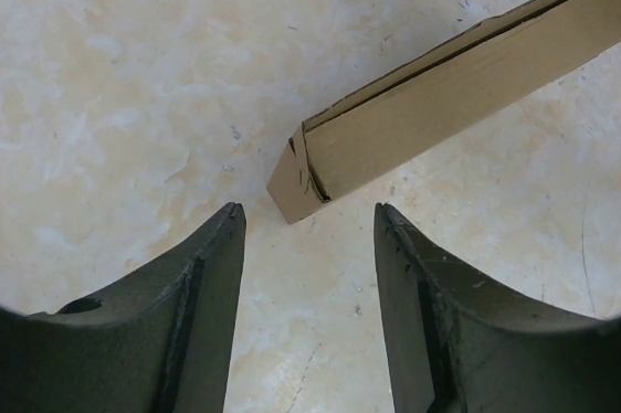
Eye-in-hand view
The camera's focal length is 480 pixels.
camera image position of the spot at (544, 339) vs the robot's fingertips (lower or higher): Lower.
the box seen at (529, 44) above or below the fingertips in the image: Above.
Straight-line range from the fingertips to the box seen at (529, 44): 6 inches.
